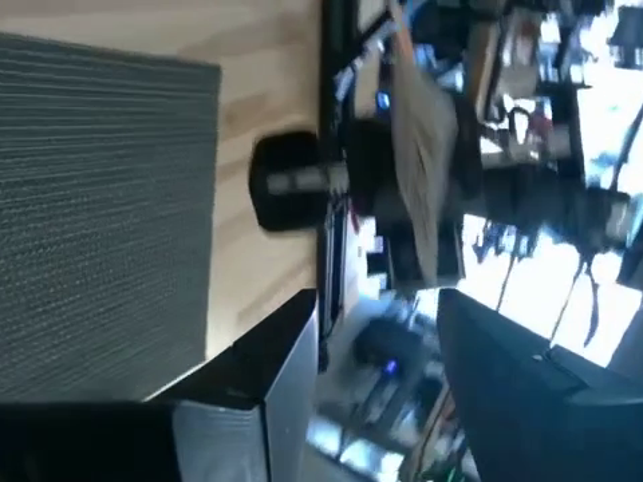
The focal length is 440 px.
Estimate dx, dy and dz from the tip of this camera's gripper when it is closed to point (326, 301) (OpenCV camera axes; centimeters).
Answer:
(-0.7, 9.6, 71.7)

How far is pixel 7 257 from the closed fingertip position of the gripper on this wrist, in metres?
0.326

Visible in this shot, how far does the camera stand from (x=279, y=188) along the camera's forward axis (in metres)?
0.246

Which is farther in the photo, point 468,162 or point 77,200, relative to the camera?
point 77,200

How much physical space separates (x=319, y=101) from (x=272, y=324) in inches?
22.81

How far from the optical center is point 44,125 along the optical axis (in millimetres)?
319

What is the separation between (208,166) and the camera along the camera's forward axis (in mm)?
471

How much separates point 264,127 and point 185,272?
7.70 inches

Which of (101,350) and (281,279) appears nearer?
(101,350)

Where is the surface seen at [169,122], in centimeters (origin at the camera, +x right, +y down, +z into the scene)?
(-14.0, -11.0, 41.2)

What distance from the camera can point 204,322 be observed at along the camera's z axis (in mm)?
545

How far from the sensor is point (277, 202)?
24.8 centimetres

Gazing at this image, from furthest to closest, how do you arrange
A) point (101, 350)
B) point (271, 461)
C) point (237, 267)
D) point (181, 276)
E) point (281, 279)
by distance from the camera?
point (281, 279) → point (237, 267) → point (181, 276) → point (101, 350) → point (271, 461)

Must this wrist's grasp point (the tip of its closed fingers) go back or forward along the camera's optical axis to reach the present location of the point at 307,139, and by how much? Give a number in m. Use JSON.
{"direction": "forward", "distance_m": 0.146}

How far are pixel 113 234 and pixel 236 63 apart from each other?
21.4cm

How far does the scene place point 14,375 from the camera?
35.6 cm

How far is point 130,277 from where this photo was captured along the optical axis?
427 mm

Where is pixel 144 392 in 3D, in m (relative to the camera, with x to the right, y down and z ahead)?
(-0.194, 0.167, 0.488)

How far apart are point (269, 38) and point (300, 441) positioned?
19.41 inches

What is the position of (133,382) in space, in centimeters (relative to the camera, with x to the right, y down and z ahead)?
(-19.8, 14.9, 47.0)

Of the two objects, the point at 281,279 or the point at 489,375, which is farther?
the point at 281,279

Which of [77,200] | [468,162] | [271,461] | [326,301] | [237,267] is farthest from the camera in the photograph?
[326,301]

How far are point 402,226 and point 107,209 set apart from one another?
266mm

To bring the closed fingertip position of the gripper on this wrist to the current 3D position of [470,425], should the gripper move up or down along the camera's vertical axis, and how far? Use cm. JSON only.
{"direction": "down", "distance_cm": 1.9}

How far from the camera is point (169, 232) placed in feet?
1.482

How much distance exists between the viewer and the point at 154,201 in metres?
0.425
